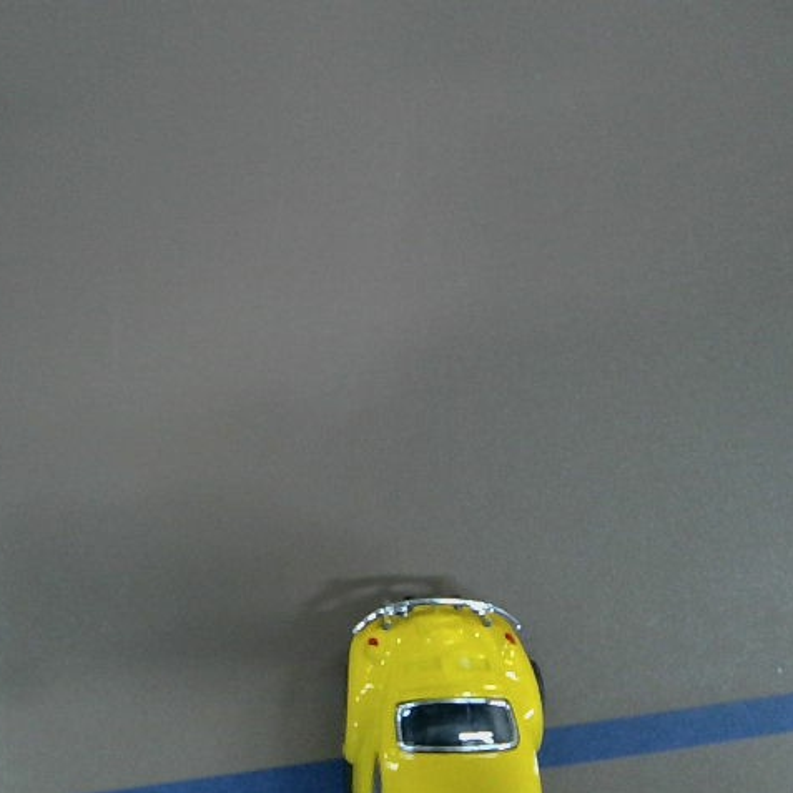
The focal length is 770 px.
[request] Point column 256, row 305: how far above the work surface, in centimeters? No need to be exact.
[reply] about 0 centimetres
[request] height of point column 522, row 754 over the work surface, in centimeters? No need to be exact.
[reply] about 4 centimetres
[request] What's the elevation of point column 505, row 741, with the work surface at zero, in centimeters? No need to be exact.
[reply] about 4 centimetres
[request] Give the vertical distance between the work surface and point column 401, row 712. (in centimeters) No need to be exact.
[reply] about 3 centimetres
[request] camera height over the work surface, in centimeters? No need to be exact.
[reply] about 20 centimetres
